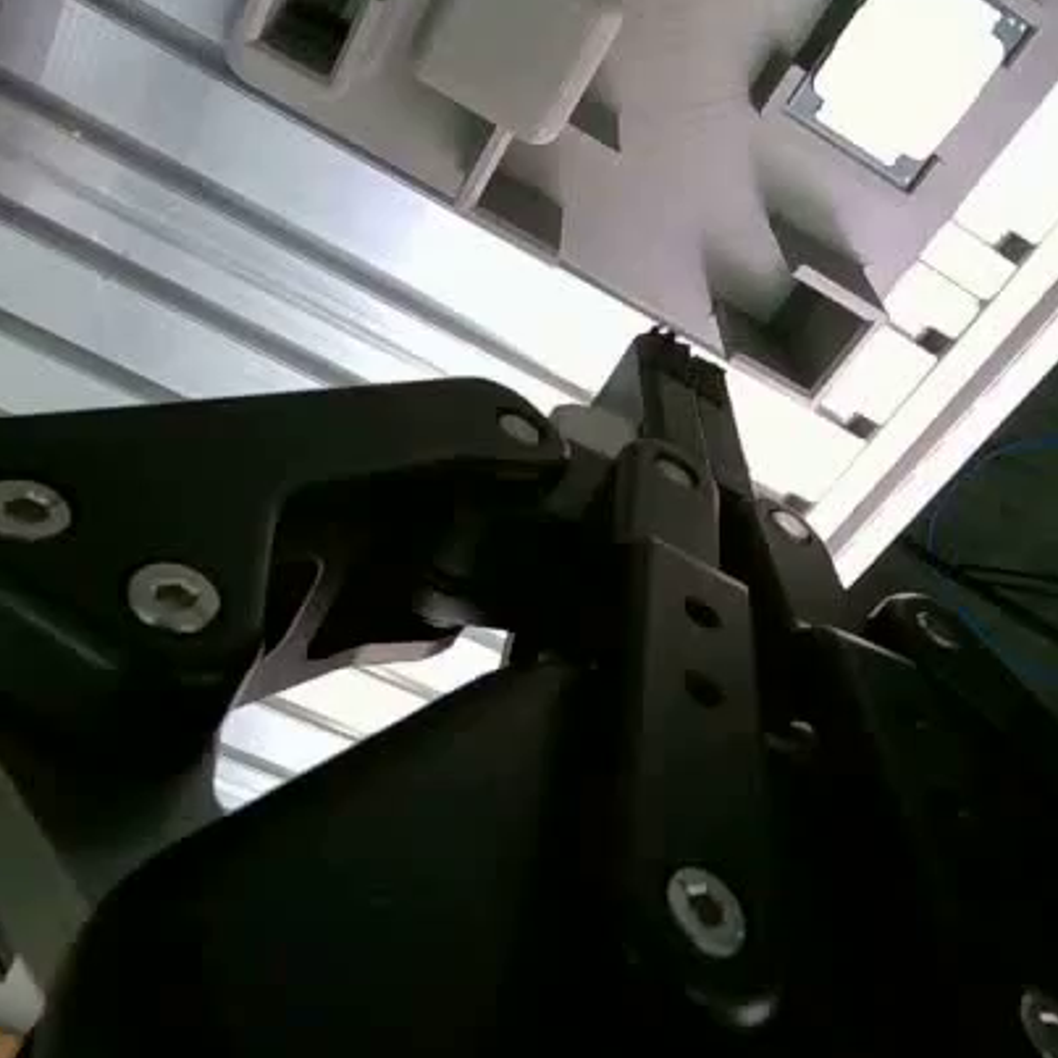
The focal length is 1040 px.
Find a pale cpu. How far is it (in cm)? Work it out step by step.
Location: (909, 48)
Endpoints: (848, 24), (971, 106)
Span in pixels = √((971 − 848)² + (106 − 24)²) = 148 px
Actual span ≈ 4.3 cm
Distance = focal length × actual span / span in pixels = 1040 × 4.3 / 148 = 30.2 cm
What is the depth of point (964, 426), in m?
0.37
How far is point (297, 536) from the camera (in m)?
0.10
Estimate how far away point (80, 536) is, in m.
0.08
